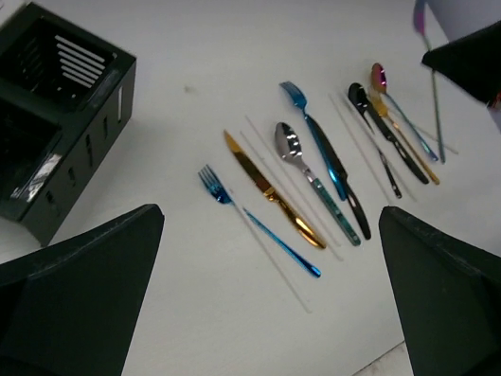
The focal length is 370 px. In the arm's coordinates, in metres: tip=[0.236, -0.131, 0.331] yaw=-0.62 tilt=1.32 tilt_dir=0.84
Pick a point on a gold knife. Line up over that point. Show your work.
Gold knife: pixel (265, 188)
Going straight down, the gripper lands at: (168, 288)
Error right in the image: about 0.113 m
Error up in the image: about 0.138 m
Image right, in the arm's axes = (cos(yaw), sin(yaw)) = (cos(-0.62), sin(-0.62)) = (0.814, -0.581)
Image up, in the arm's axes = (-sin(yaw), cos(yaw)) = (0.581, 0.814)
Move = error right * image right + error up * image up = 0.113 * (0.814, -0.581) + 0.138 * (0.581, 0.814) = (0.172, 0.047) m
Goal = tip + move = (0.236, -0.131) + (0.172, 0.047) = (0.408, -0.084) m
Distance to move = sqrt(0.172^2 + 0.047^2) = 0.178 m
Lined up before the move (within 0.02 m)? 0.178 >= 0.02, so no
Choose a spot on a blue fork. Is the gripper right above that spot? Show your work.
Blue fork: pixel (210, 181)
Going straight down, the gripper lands at: (168, 288)
Error right in the image: about 0.036 m
Error up in the image: about 0.135 m
Image right, in the arm's axes = (cos(yaw), sin(yaw)) = (cos(-0.62), sin(-0.62)) = (0.814, -0.581)
Image up, in the arm's axes = (-sin(yaw), cos(yaw)) = (0.581, 0.814)
Move = error right * image right + error up * image up = 0.036 * (0.814, -0.581) + 0.135 * (0.581, 0.814) = (0.108, 0.089) m
Goal = tip + move = (0.236, -0.131) + (0.108, 0.089) = (0.344, -0.042) m
Distance to move = sqrt(0.108^2 + 0.089^2) = 0.140 m
Lined up (within 0.02 m)? 0.140 >= 0.02, so no
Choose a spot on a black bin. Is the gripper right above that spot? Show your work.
Black bin: pixel (59, 84)
Going straight down, the gripper lands at: (168, 288)
Error right in the image: about -0.156 m
Error up in the image: about 0.217 m
Image right, in the arm's axes = (cos(yaw), sin(yaw)) = (cos(-0.62), sin(-0.62)) = (0.814, -0.581)
Image up, in the arm's axes = (-sin(yaw), cos(yaw)) = (0.581, 0.814)
Move = error right * image right + error up * image up = -0.156 * (0.814, -0.581) + 0.217 * (0.581, 0.814) = (-0.001, 0.267) m
Goal = tip + move = (0.236, -0.131) + (-0.001, 0.267) = (0.235, 0.136) m
Distance to move = sqrt((-0.001)^2 + 0.267^2) = 0.267 m
Lined up (within 0.02 m)? 0.267 >= 0.02, so no
